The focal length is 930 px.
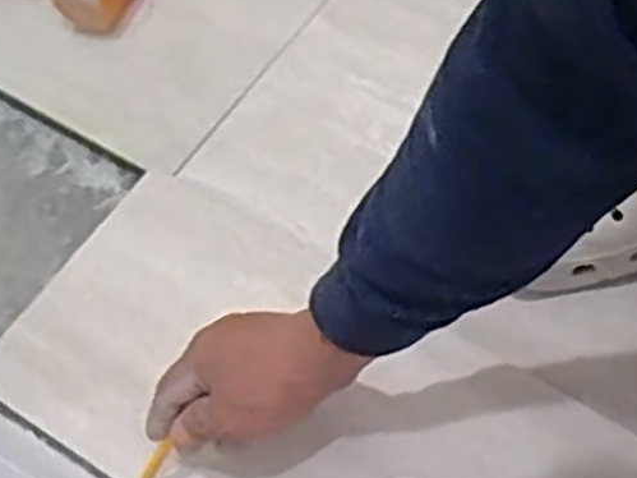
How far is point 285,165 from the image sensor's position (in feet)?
2.520

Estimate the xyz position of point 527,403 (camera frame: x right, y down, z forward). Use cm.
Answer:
(13.9, 11.0, 60.6)

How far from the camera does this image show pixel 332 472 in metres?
0.623

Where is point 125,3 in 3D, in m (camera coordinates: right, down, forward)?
(-0.157, -0.204, 0.885)

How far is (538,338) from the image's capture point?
0.624 m

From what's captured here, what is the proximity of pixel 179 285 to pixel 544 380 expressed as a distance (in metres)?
0.278

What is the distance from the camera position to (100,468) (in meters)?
0.678

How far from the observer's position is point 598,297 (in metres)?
0.622

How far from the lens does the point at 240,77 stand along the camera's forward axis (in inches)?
32.28

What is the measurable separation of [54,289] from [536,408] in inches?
14.93

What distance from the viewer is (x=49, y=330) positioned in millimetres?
742

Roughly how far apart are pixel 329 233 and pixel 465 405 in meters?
0.169

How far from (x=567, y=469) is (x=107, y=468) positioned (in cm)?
30.7

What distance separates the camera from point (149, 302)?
0.727 meters

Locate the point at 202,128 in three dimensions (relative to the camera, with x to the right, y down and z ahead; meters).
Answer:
(-0.086, -0.088, 0.800)

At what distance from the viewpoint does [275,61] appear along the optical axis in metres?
0.817

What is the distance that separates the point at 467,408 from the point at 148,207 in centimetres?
30.6
